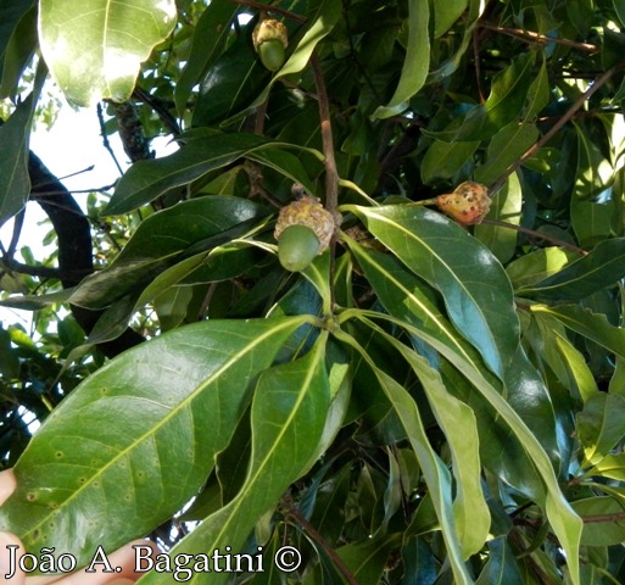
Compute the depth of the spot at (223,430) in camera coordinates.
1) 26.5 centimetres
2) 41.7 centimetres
2

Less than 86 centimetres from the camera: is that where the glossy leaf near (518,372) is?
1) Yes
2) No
1

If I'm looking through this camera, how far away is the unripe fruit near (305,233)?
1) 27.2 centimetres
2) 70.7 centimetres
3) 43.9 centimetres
3

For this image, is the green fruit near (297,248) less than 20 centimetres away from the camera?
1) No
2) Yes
1

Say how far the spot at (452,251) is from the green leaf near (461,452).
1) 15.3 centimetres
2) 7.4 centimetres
2

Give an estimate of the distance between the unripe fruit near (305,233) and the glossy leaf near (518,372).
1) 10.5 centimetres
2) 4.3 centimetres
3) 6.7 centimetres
1

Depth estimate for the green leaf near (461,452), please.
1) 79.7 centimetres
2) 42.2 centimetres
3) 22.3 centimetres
2

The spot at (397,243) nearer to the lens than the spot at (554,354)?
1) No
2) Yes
2

